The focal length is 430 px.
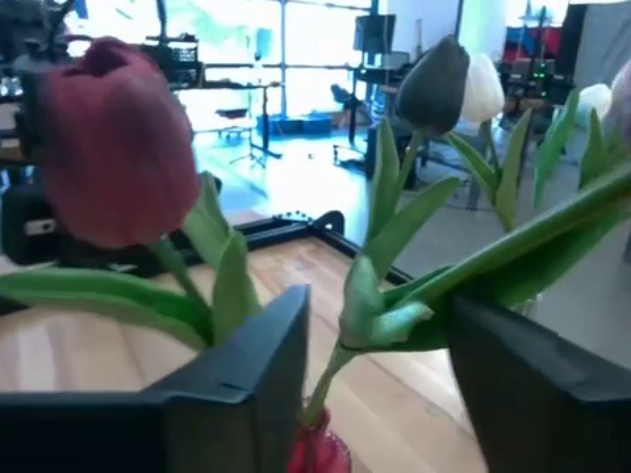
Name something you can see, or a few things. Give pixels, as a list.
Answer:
- green stem (521, 247)

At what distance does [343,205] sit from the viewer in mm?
3339

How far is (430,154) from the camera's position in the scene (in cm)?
386.6

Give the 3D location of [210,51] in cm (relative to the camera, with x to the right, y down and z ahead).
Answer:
(-106.6, -190.5, 443.7)

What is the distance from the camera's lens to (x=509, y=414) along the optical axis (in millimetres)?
72

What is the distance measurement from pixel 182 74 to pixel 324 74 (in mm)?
1723

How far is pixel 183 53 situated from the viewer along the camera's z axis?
12.347 feet

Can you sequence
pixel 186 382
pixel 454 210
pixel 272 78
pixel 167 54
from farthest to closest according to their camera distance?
pixel 272 78 > pixel 167 54 > pixel 454 210 > pixel 186 382

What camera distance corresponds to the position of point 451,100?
0.642ft

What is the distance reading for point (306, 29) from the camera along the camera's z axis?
15.373 ft

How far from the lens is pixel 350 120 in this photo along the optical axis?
4.76m

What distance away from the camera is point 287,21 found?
15.101ft

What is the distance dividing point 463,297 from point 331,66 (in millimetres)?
5182

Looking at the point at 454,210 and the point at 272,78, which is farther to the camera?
the point at 272,78

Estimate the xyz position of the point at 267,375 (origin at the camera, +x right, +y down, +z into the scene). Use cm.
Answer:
(-0.7, 2.1, 6.4)

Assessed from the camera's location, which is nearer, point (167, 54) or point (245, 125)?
point (167, 54)

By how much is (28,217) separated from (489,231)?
3.01 metres
